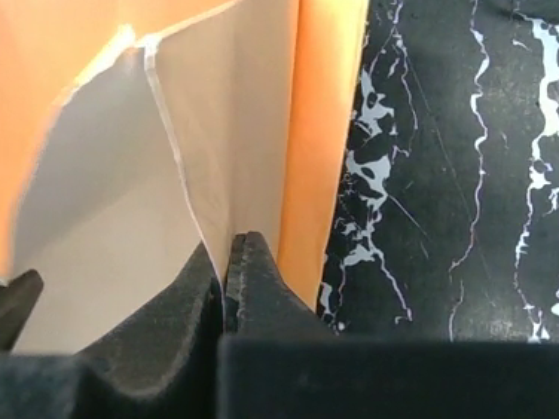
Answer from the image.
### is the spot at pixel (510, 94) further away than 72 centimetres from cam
no

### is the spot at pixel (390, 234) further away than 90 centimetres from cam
no

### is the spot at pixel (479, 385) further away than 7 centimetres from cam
no

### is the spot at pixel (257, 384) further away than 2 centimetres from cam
yes

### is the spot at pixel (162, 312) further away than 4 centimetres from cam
yes

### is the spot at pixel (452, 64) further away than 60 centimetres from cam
no

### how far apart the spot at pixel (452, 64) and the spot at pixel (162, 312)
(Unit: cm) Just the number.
30.3

